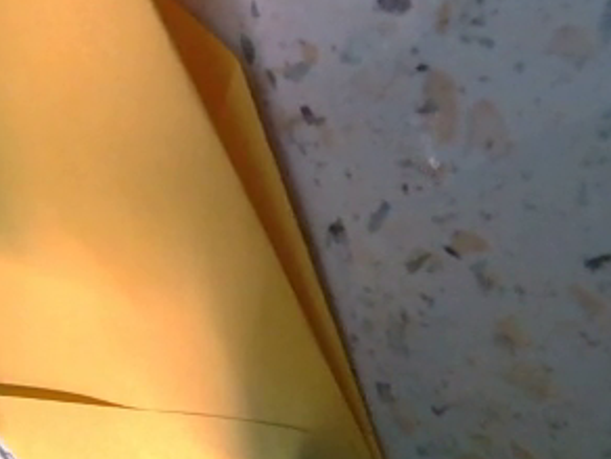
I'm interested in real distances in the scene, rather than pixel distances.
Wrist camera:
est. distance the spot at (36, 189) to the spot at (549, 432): 68 millimeters
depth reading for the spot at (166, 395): 103 millimeters
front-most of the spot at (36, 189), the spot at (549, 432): The spot at (549, 432)
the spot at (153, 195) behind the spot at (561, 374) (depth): 21 millimeters
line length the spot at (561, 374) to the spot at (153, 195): 45 millimeters
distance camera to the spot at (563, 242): 61 millimeters
